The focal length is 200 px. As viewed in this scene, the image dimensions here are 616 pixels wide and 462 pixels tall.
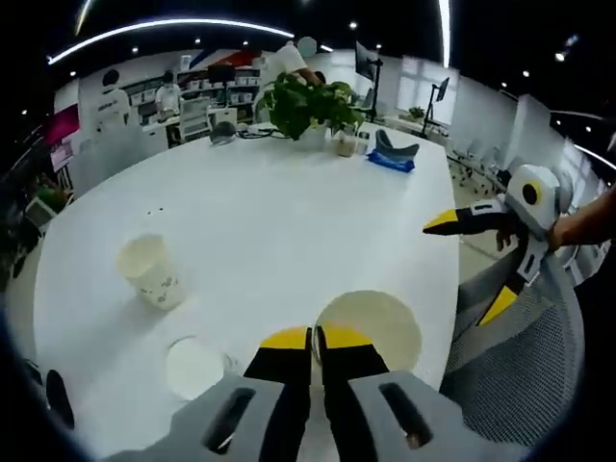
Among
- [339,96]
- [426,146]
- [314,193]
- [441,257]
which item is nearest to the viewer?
[441,257]

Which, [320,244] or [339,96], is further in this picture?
[339,96]

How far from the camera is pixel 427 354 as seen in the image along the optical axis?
0.189 metres

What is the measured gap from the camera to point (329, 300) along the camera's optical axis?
253mm

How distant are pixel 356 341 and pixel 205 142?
104.9 centimetres

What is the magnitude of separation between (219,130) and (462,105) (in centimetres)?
559.7

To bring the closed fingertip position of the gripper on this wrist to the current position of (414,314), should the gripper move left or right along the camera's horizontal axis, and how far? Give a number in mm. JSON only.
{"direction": "right", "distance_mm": 142}

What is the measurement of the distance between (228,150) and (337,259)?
2.170 feet

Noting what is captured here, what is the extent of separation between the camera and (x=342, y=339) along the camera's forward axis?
83 millimetres

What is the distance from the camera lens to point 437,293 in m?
0.265

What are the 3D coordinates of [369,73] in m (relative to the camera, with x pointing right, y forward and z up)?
(0.594, 1.607, 1.649)

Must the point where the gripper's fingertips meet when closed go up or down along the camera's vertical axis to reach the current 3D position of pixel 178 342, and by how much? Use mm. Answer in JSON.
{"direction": "down", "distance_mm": 35}

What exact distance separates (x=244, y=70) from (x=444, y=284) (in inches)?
244.68

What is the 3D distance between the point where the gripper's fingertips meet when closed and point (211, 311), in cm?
16.7

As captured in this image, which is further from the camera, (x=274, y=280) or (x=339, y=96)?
(x=339, y=96)

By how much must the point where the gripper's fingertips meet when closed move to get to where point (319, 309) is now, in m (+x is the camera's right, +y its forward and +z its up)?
(0.011, 0.117, -0.048)

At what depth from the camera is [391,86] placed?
4137mm

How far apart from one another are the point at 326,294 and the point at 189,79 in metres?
5.675

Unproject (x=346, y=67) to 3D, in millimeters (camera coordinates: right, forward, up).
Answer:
(940, 4196, 4455)

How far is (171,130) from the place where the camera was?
2081mm

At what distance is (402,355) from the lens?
0.103 meters

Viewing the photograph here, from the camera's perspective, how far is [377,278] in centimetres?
28.6

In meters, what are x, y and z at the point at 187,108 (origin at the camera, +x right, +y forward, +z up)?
(-1.721, 2.017, 1.676)

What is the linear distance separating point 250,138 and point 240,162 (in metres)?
0.342

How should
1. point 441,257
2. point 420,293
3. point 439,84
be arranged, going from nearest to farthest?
point 420,293 → point 441,257 → point 439,84

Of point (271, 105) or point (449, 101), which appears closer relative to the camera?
point (271, 105)

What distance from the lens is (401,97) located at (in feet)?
13.644
